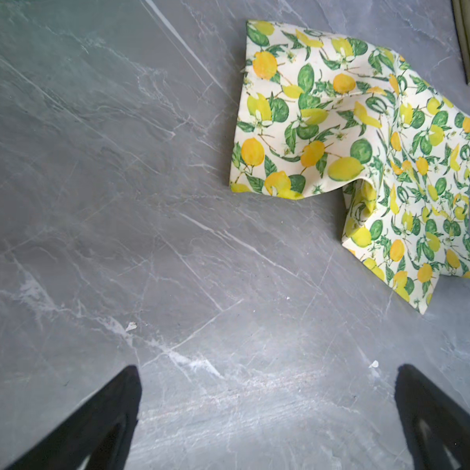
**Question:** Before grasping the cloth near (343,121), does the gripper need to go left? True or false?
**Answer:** False.

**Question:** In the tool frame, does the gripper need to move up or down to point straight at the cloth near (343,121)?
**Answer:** Up.

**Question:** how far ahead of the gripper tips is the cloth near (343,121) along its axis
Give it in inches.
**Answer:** 7.0 inches.

